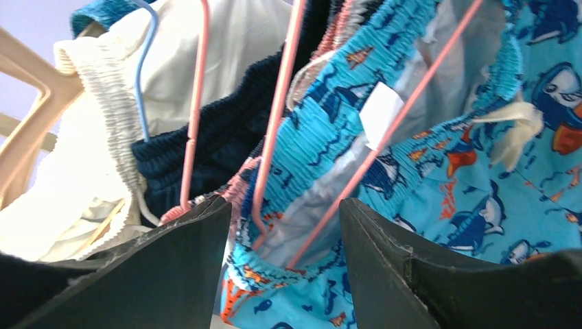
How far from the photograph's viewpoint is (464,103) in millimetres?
226

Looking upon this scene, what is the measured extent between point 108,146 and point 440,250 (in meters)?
0.233

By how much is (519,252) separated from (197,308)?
0.414 m

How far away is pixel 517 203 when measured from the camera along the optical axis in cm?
32.8

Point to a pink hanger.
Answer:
[278,116]

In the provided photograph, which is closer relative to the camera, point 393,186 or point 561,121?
point 393,186

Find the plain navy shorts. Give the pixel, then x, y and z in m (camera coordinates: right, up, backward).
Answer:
[227, 131], at (-0.048, 0.025, -0.231)

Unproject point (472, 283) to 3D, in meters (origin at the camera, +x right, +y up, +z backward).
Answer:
(0.030, -0.020, -0.048)

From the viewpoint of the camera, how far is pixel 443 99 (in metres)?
0.213

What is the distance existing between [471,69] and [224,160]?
7.85 inches

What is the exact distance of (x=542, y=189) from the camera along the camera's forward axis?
0.314 metres

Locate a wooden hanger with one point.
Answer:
[60,90]

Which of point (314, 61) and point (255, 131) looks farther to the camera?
point (255, 131)

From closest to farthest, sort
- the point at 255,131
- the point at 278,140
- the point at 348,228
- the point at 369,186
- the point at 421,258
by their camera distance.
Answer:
the point at 421,258
the point at 348,228
the point at 278,140
the point at 369,186
the point at 255,131

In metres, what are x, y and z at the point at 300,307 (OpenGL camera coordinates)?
(0.008, -0.100, -0.204)

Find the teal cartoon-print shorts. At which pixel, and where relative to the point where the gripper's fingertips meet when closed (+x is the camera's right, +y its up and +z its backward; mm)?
(439, 178), offset (127, 6, -94)

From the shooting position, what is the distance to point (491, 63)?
0.216 meters

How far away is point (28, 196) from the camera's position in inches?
9.71

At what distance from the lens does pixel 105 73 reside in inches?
8.69

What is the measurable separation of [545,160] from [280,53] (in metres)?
0.292

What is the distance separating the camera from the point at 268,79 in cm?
21.0
